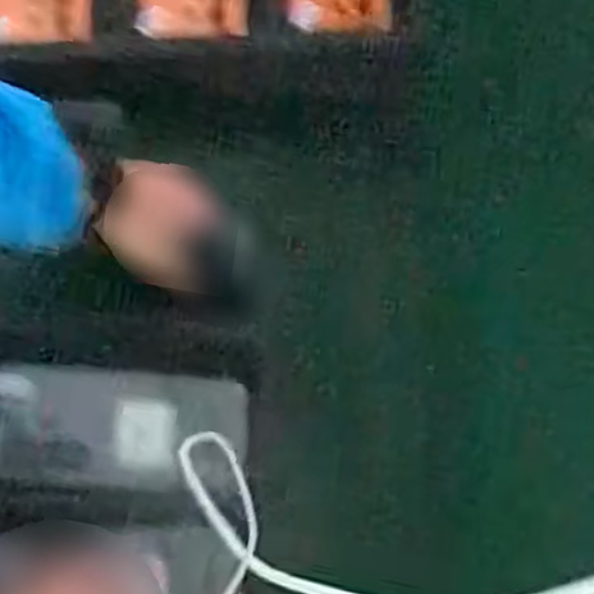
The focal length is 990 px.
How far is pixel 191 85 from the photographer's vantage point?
75.6 cm

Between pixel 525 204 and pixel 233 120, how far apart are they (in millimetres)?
230

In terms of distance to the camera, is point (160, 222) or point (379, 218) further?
point (379, 218)

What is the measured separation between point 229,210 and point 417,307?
154 millimetres

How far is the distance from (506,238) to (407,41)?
17.9 cm

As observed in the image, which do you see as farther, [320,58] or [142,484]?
[320,58]

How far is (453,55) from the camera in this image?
0.781 m

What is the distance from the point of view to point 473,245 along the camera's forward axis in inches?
29.06

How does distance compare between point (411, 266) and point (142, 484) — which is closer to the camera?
point (142, 484)

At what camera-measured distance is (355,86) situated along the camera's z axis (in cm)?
77.0

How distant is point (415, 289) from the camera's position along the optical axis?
733 mm

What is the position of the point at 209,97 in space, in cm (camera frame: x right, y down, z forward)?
(-6.8, -15.5, 75.6)

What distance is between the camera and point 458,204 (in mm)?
752

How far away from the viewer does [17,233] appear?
0.541 m

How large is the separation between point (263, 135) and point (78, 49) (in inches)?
6.12

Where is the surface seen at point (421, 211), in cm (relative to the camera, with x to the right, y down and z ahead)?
(9.5, -6.6, 75.7)

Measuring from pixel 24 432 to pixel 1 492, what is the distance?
4.0cm

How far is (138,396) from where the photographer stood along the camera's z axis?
0.676 metres

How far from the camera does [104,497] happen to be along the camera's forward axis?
2.142ft

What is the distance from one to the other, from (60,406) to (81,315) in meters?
0.065

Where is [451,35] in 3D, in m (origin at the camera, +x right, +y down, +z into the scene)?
(0.124, -0.211, 0.784)
